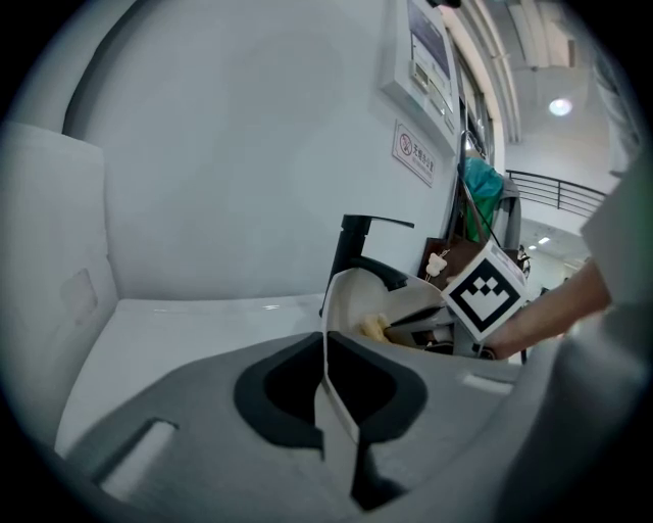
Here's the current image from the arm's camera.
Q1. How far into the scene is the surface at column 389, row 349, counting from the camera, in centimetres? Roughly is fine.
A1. 7

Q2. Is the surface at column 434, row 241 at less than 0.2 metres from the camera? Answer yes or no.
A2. no

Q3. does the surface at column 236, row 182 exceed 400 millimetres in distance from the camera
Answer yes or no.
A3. no

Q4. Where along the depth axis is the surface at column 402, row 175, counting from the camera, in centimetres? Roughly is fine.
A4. 38

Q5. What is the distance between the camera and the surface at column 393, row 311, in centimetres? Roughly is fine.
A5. 27

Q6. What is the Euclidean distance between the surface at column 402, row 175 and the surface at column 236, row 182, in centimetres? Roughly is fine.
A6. 41

